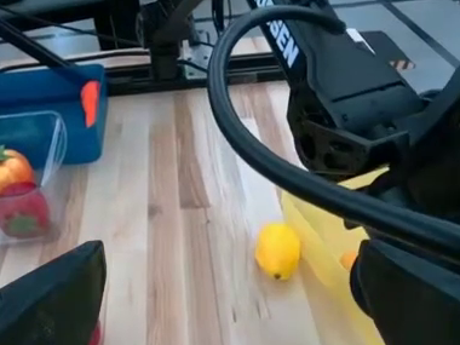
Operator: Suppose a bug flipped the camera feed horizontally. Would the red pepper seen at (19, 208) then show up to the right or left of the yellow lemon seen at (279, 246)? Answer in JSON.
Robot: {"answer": "right"}
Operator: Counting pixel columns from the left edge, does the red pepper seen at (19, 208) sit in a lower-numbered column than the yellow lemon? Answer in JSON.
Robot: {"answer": "yes"}
